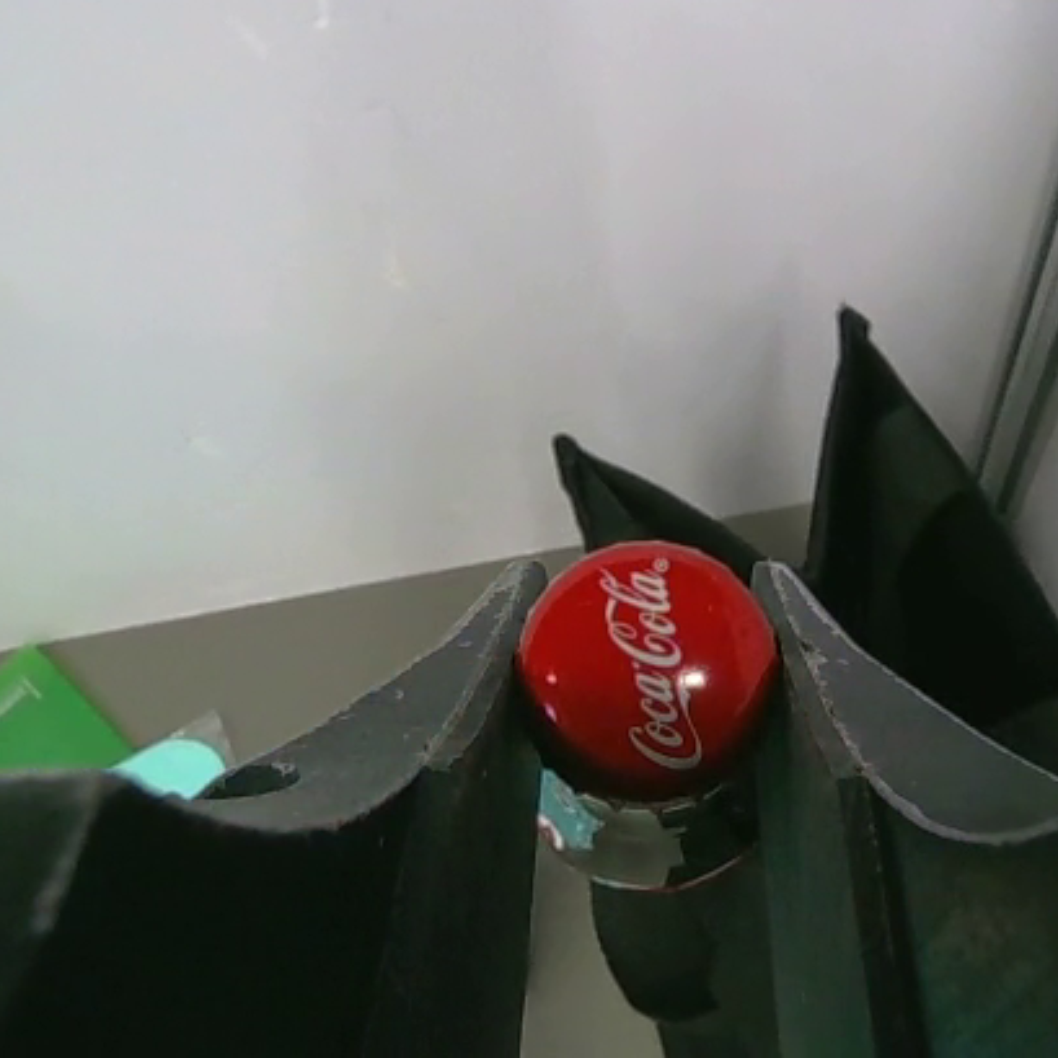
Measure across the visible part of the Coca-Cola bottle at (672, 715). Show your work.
True span ≈ 2.0 cm
Endpoints: (531, 715), (759, 715)
Span in the image = 759 - 531 = 228 px
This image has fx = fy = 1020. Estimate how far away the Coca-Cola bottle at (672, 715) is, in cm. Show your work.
Depth = focal length · true span / span in the image = 1020 · 2.0 / 228 = 8.9 cm
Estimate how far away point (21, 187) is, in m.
0.361
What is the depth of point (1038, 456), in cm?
57.6
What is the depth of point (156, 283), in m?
0.409
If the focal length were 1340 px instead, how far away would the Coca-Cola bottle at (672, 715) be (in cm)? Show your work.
Depth = focal length · true span / span in the image = 1340 · 2.0 / 228 = 11.8 cm
